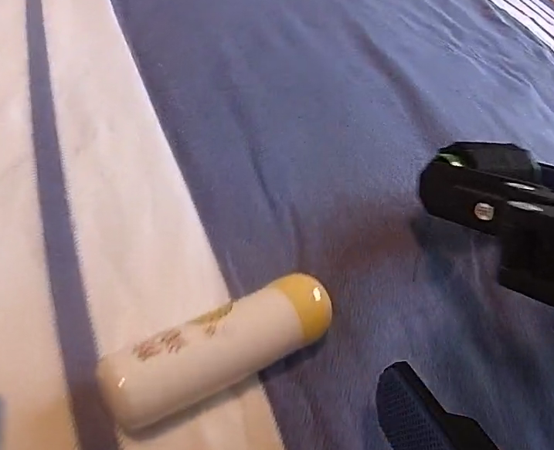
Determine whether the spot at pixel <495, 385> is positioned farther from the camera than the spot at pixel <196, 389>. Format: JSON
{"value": true}
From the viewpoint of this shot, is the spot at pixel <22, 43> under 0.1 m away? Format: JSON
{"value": false}
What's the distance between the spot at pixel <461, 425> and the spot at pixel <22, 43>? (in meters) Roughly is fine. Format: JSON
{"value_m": 0.25}
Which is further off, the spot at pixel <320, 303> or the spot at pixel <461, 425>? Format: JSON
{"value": "spot at pixel <320, 303>"}
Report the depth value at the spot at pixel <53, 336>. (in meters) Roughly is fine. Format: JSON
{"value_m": 0.12}
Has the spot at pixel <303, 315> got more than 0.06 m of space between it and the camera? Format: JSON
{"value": true}
